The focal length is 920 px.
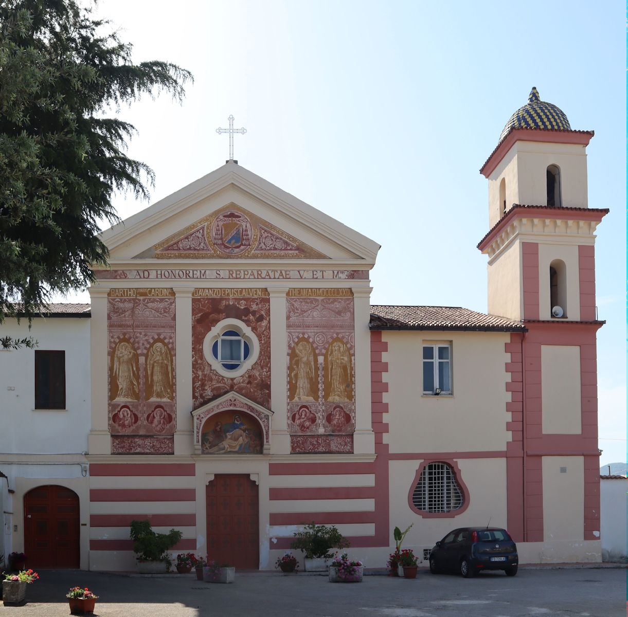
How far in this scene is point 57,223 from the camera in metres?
16.5

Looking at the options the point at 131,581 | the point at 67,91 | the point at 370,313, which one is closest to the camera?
the point at 67,91

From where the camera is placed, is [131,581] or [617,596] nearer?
[617,596]

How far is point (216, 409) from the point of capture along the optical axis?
997 inches

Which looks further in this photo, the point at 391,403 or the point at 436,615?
the point at 391,403

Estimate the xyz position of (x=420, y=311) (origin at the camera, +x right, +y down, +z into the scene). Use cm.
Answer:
(335, 9, 2903)

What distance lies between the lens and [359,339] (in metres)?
26.3

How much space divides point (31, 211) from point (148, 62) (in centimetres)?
468

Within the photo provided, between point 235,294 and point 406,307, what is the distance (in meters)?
6.20

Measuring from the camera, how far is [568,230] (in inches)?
1101

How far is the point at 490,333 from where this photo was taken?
2692 cm

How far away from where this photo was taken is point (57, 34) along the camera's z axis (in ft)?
55.0

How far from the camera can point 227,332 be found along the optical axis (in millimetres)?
26266

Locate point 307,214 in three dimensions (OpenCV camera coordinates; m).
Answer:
(-0.19, -2.68, 26.19)

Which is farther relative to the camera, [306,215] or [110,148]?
[306,215]

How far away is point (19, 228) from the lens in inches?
630

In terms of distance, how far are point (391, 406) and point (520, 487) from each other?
14.4 ft

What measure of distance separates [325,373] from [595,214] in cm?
959

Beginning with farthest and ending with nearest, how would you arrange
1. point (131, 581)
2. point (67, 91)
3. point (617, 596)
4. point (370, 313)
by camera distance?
point (370, 313)
point (131, 581)
point (617, 596)
point (67, 91)

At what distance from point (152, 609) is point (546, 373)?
14.1m

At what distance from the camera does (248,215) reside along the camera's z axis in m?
26.3

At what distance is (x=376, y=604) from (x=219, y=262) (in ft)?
36.3

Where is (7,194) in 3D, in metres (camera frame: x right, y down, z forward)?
(-4.79, -1.78, 14.41)
